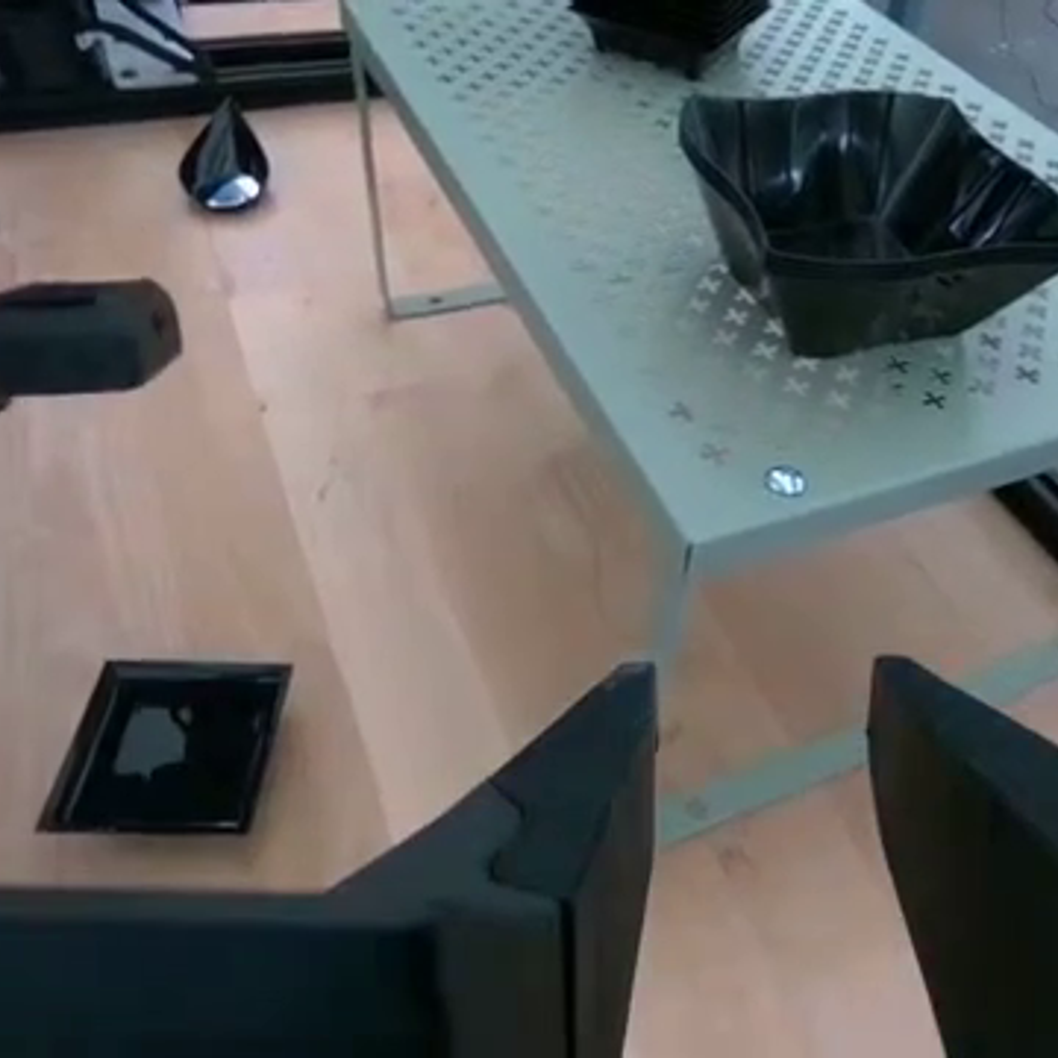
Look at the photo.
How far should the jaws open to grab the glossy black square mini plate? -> approx. 6 cm
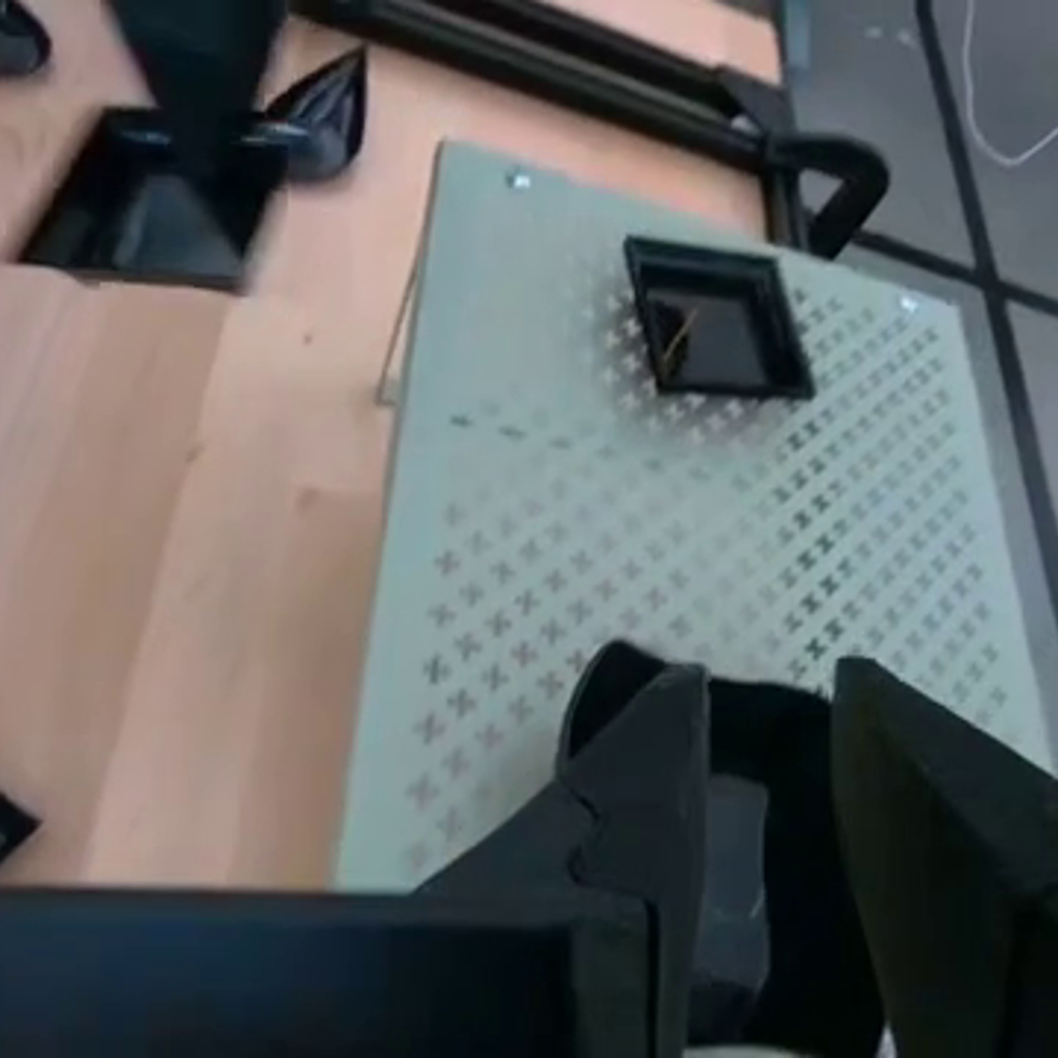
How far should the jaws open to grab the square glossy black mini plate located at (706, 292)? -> approx. 6 cm
